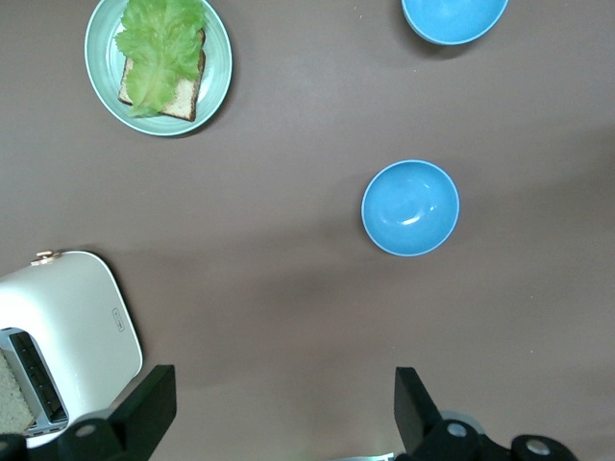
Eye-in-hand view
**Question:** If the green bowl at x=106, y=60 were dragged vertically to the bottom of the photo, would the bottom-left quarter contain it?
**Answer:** yes

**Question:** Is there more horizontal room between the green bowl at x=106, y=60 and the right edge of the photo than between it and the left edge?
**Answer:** yes

